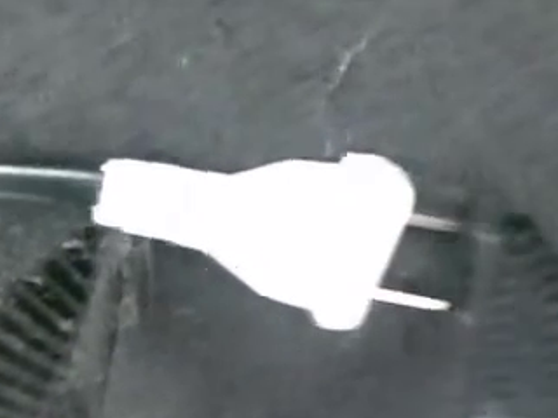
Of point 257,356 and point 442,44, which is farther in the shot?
point 257,356

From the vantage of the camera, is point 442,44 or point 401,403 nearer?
point 442,44

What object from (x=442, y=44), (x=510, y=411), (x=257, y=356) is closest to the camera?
(x=510, y=411)

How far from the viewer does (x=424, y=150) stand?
0.119 meters

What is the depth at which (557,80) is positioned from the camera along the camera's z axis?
0.386ft

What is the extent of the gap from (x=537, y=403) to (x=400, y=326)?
45 mm

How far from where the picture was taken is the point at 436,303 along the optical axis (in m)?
0.134

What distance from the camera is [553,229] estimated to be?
5.15 inches

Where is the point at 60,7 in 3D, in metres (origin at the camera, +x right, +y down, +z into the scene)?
(-0.028, -0.026, 0.097)

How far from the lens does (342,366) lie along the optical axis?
13.7 centimetres

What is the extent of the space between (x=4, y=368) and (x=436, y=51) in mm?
70

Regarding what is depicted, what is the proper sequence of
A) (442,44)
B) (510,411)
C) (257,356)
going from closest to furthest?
1. (510,411)
2. (442,44)
3. (257,356)

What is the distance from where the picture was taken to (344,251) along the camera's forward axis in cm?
11.7

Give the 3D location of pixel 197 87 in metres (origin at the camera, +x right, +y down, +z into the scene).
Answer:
(-0.011, -0.016, 0.107)

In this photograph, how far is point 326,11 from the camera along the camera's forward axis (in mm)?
105

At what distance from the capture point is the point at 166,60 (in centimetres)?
10.4

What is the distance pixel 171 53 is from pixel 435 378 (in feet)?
0.242

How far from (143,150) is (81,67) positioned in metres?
0.015

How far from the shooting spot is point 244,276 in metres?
0.118

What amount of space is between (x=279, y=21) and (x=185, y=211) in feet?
0.099

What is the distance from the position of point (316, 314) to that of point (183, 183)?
1.11 inches

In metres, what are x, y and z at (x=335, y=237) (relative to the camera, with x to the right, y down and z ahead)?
(0.008, 0.004, 0.117)

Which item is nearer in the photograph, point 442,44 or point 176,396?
point 442,44
